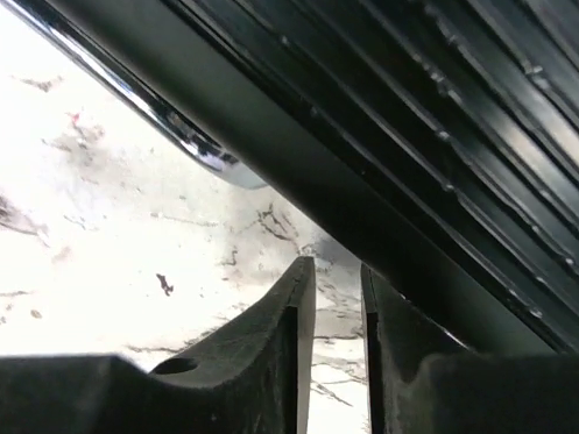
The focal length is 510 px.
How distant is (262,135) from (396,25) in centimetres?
2.4

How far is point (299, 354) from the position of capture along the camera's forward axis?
0.115m

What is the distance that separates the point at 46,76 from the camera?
0.484 ft

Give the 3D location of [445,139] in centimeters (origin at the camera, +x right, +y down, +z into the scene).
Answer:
(2.2, -1.1, 6.9)

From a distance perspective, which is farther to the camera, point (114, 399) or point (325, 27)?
point (325, 27)

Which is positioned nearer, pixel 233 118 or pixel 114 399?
pixel 114 399

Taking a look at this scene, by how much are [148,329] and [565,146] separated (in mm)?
160

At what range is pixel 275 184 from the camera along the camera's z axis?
0.079 meters

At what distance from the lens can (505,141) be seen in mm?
68

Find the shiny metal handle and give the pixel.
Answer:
(202, 150)

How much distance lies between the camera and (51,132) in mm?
156

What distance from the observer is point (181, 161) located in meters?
0.153

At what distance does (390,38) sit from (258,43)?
0.018 metres

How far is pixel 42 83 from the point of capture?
14.9 centimetres

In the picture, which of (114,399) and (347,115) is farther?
(347,115)

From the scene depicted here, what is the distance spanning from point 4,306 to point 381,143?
0.175 metres

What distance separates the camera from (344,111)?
70 mm

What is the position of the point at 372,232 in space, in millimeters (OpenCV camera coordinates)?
(13, 2, 79)
